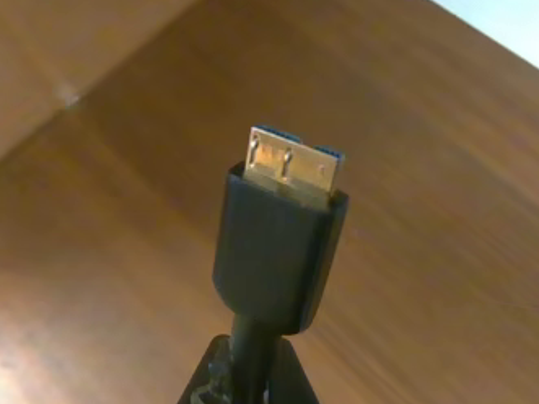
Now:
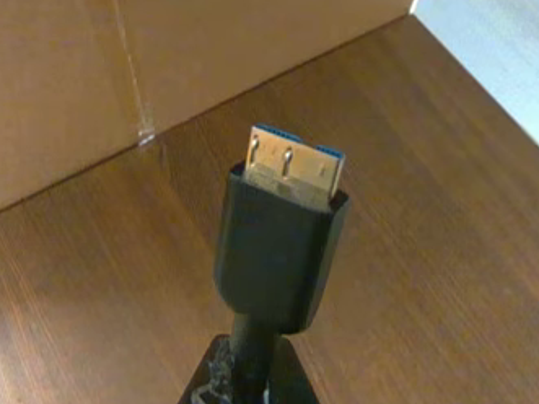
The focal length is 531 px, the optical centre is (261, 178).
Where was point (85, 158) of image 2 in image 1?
[16, 136]
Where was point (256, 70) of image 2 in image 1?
[159, 12]
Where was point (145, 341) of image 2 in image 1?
[110, 285]
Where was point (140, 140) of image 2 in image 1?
[65, 104]
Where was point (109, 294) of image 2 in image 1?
[68, 252]
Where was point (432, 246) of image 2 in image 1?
[362, 134]
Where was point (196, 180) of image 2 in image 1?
[126, 129]
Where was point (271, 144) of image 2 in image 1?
moved
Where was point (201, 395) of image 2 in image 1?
on the gripper
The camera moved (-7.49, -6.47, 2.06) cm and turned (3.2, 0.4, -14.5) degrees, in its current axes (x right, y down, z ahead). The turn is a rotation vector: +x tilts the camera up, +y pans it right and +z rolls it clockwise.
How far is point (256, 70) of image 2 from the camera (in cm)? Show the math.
In image 1: (159, 12)
Lens distortion: small
With the camera's turn undone = (159, 12) rotated by (-3.2, -0.4, 14.5) degrees = (197, 23)
Parallax in x = 197 − 256 = -59 px
Pixels from centre = 197 − 261 = -64 px
Depth = (focal length × move right − pixels from centre × move ahead) / parallax = (531 × (-7.49) − (-64) × 2.06) / (-59) = (-3977.19 − (-131.84)) / (-59) = -3845.35 / (-59) = 65.2 cm
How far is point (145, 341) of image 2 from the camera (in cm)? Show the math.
In image 1: (110, 285)
Lens distortion: small
With the camera's turn undone = (110, 285) rotated by (-3.2, -0.4, 14.5) degrees = (78, 274)
Parallax in x = 78 − 145 = -67 px
Pixels from centre = 78 − 261 = -183 px
Depth = (focal length × move right − pixels from centre × move ahead) / parallax = (531 × (-7.49) − (-183) × 2.06) / (-67) = (-3977.19 − (-376.98)) / (-67) = -3600.21 / (-67) = 53.7 cm
